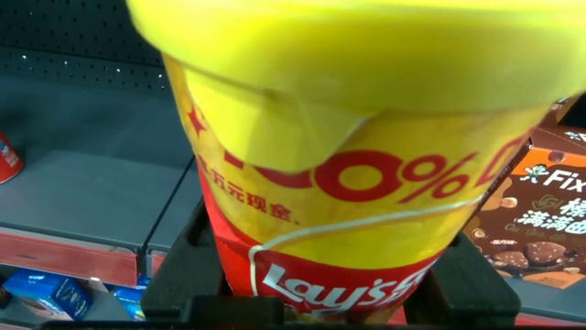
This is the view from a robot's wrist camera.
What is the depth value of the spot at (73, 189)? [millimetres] 343 mm.
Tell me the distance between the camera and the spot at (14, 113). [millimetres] 433 mm.
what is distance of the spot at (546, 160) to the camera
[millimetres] 204 mm.
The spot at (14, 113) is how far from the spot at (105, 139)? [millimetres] 163 mm.
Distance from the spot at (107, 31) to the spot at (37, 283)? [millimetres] 467 mm.
